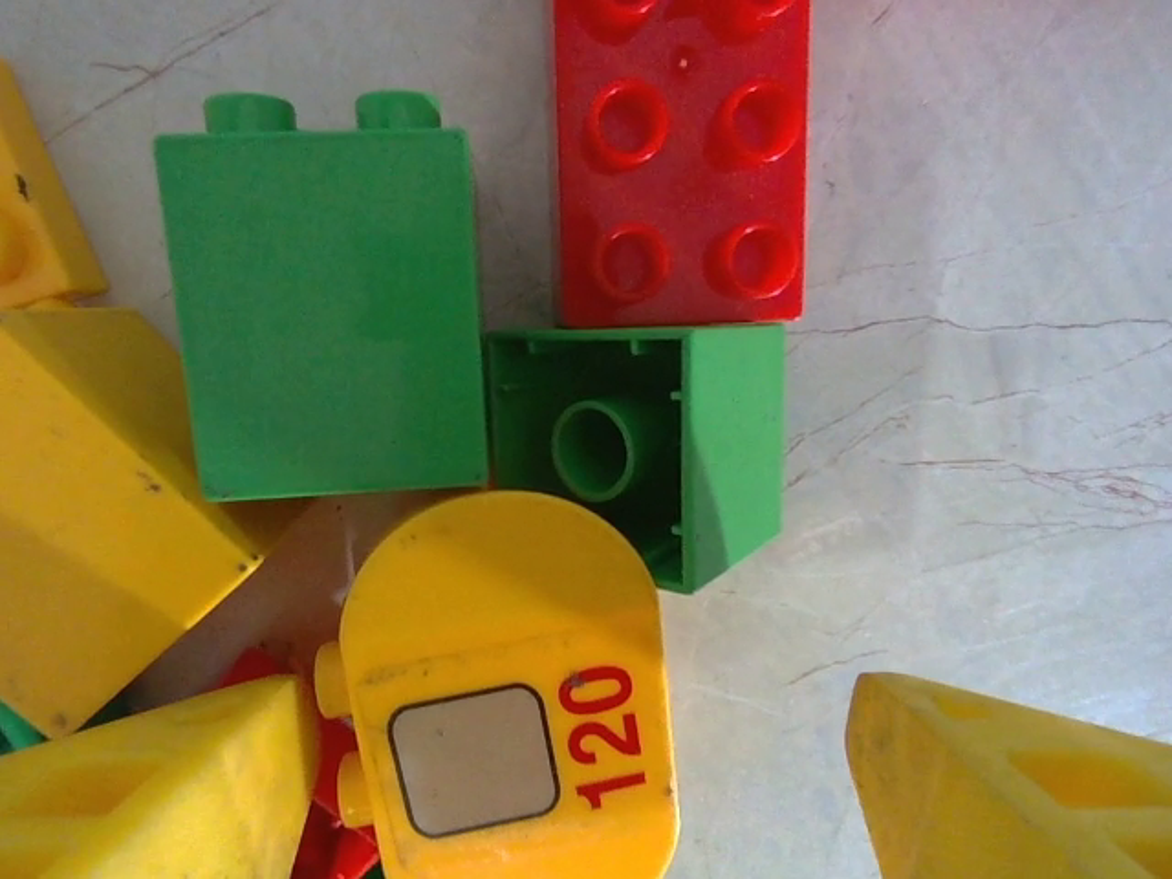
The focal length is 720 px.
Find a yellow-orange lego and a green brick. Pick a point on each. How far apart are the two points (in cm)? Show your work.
Yellow-orange lego: pixel (495, 667), depth ≈ 8.5 cm
Green brick: pixel (645, 425), depth ≈ 8.9 cm
Gap in the image plane ≈ 3.4 cm
Depth gap = 8.9 - 8.5 = 0.4 cm
Distance = √(gap in the image plane² + depth gap²) = √(3.4² + 0.4²) = 3.4 cm
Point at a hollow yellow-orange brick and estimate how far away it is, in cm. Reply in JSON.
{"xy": [116, 553], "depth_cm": 7.8}
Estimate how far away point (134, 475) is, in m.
0.077
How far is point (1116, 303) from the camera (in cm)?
11.9
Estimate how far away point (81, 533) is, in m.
0.077
